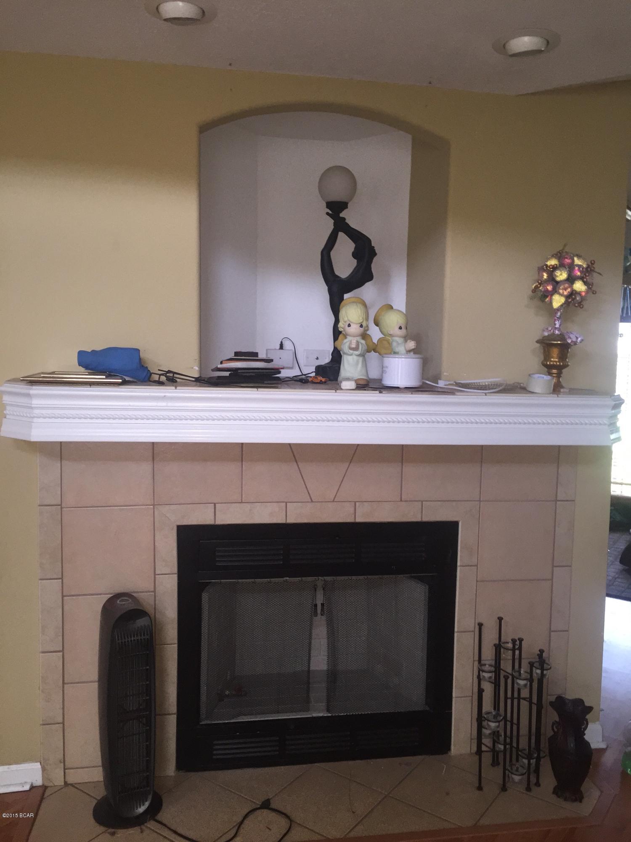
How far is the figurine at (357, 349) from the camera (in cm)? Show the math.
Opposite edges: (351, 297), (358, 386)
Actual size ≈ 29.8 cm
Apparent size = √((358 - 351)² + (386 - 297)²) = 89 px
Focal length ≈ 710 px
Depth = focal length × actual size / apparent size = 710 × 29.8 / 89 = 237.7 cm
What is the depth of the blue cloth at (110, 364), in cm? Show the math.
Opposite edges: (77, 357), (151, 372)
Actual size ≈ 24.5 cm
Apparent size = √((151 - 77)² + (372 - 357)²) = 76 px
Depth = focal length × actual size / apparent size = 710 × 24.5 / 76 = 228.9 cm
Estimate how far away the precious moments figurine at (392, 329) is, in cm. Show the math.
Opposite edges: (387, 304), (387, 354)
Actual size ≈ 18.3 cm
Apparent size = 354 - 304 = 50 px
Depth = focal length × actual size / apparent size = 710 × 18.3 / 50 = 259.9 cm
